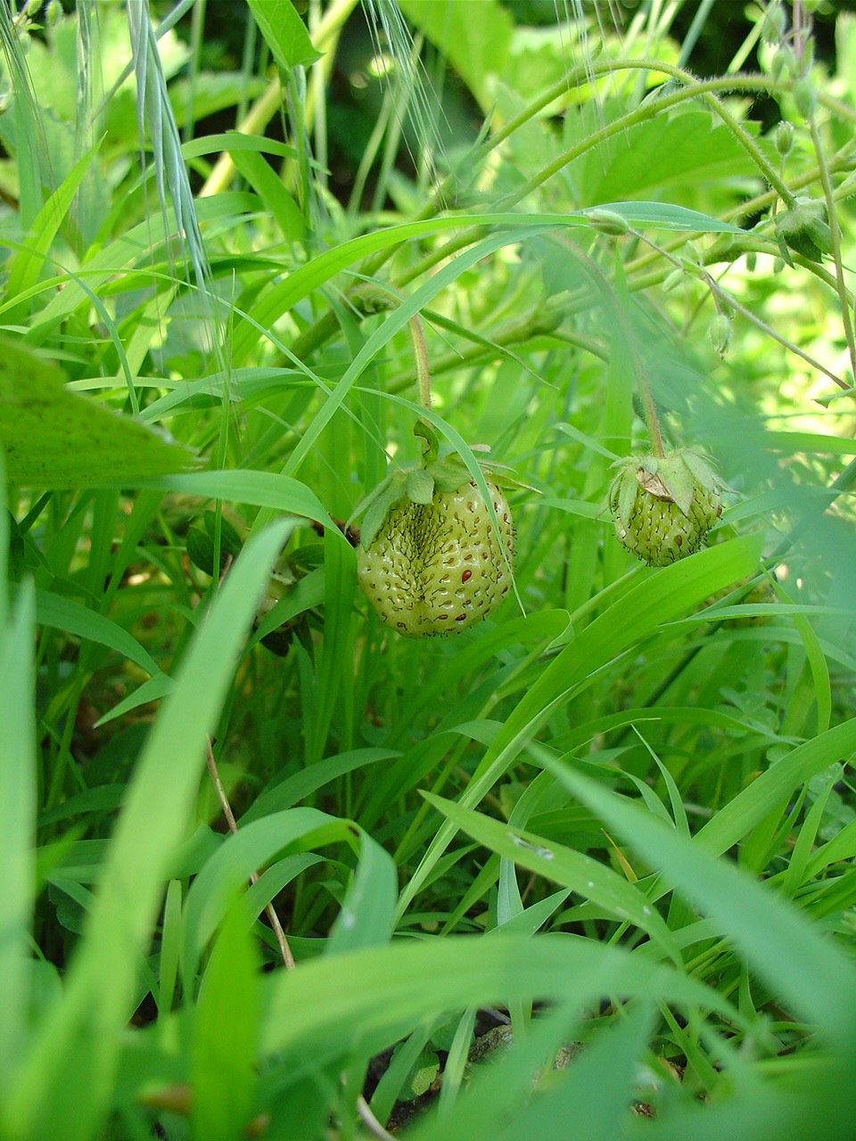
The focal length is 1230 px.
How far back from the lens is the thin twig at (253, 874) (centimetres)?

16.2

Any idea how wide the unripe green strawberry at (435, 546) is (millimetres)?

23

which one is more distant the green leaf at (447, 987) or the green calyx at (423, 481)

green calyx

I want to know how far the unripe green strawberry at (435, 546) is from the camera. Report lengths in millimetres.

184

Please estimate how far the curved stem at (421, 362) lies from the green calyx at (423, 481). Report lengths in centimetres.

2.1

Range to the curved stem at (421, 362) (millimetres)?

191

